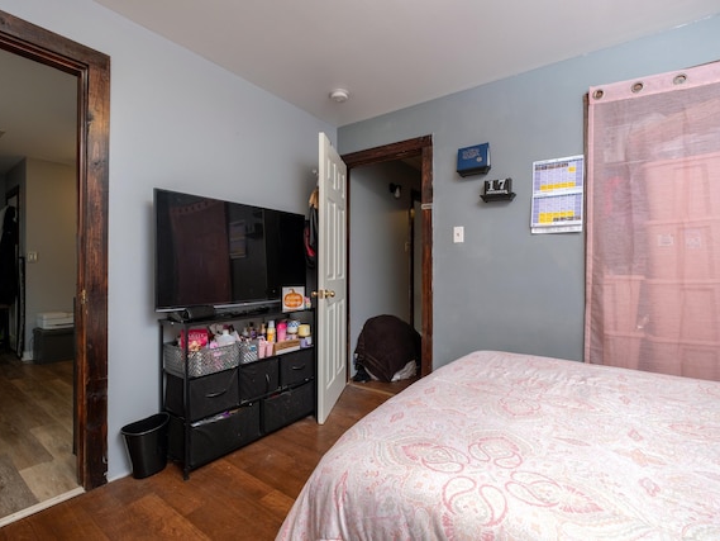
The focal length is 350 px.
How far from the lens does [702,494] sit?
0.67 metres

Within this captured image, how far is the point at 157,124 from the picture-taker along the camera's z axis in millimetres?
1964

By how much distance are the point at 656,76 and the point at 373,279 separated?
2643 mm

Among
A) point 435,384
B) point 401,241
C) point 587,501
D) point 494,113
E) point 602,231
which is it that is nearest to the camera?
point 587,501

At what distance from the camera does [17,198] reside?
427 centimetres

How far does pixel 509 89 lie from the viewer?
2.41 meters

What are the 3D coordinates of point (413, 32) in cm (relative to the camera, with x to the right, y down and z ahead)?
(29, -131, 193)

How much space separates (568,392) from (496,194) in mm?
1475

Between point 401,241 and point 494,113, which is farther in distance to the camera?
point 401,241

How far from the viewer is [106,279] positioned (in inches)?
69.0

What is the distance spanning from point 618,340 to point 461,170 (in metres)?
1.44

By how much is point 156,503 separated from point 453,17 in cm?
280

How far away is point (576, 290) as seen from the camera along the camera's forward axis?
2184 mm

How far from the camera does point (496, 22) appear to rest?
73.3 inches

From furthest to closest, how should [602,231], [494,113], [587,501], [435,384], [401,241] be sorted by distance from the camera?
[401,241], [494,113], [602,231], [435,384], [587,501]

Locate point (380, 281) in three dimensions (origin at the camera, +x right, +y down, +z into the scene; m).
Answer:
(0.22, 0.13, 3.93)

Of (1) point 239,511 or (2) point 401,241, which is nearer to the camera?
(1) point 239,511

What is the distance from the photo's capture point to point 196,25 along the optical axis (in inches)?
73.8

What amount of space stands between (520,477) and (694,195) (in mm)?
1991

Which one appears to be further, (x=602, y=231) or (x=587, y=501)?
(x=602, y=231)

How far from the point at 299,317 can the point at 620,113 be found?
2.49 m

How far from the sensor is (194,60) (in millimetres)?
2145

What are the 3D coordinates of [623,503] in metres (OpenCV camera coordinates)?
(0.48, 0.42, 0.64)
